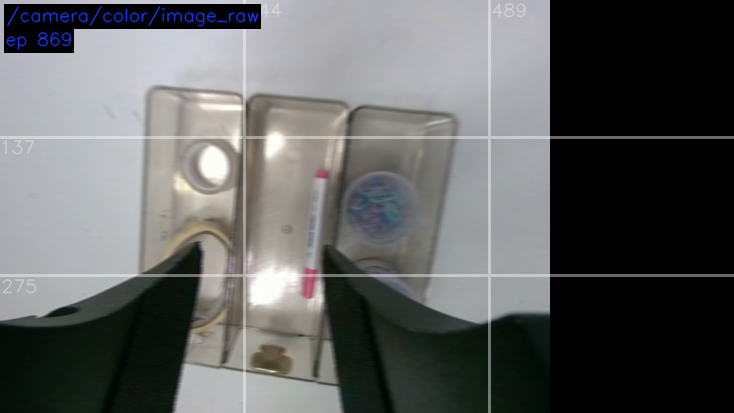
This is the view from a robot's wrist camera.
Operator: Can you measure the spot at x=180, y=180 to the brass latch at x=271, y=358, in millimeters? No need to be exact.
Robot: 188
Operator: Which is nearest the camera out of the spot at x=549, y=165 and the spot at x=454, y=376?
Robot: spot at x=454, y=376
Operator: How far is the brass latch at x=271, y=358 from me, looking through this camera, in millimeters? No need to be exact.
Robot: 303
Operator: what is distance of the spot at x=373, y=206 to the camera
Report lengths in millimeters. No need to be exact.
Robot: 267
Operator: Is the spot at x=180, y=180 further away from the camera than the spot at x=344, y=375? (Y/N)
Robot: Y
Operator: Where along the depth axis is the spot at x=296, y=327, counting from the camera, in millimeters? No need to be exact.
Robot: 341
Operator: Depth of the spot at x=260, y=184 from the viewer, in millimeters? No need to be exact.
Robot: 320
